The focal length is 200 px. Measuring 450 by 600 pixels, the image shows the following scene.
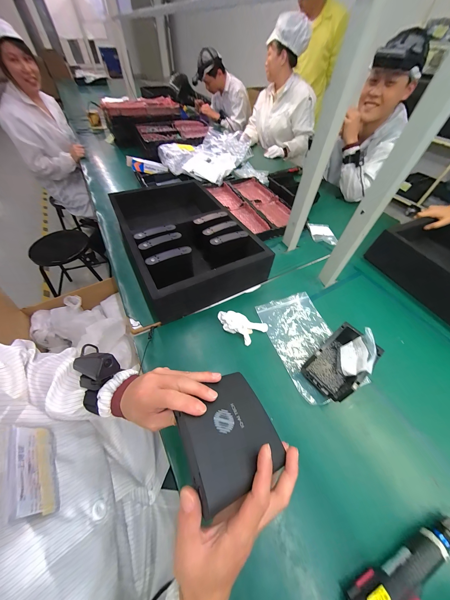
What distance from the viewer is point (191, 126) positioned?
54.31 inches

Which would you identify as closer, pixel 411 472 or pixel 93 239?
pixel 411 472

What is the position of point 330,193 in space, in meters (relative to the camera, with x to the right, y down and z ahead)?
(0.614, -0.622, 1.151)

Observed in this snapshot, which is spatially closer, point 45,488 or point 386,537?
point 45,488

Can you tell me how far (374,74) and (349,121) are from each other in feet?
0.470

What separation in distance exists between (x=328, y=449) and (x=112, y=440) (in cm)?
43.9

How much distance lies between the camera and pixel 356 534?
333 millimetres

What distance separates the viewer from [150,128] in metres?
1.398

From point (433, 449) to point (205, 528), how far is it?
1.619 feet

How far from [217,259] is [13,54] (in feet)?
5.388

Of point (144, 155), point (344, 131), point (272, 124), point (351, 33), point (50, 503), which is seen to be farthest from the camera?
point (272, 124)

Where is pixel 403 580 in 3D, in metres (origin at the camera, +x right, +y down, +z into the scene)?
(0.258, 0.406, 0.287)

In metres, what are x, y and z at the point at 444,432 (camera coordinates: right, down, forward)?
(0.472, 0.285, 0.426)

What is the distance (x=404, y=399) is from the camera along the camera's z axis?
464 millimetres

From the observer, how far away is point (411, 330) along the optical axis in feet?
1.884

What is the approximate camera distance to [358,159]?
895 millimetres

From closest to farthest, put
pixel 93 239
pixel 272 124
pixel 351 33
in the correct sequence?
1. pixel 351 33
2. pixel 272 124
3. pixel 93 239

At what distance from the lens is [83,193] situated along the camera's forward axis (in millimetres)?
1454

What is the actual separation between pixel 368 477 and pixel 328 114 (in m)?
0.778

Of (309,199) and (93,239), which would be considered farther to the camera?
(93,239)

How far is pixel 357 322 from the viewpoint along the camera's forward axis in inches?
23.19

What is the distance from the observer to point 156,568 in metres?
0.317

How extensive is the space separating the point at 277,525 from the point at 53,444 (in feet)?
1.249
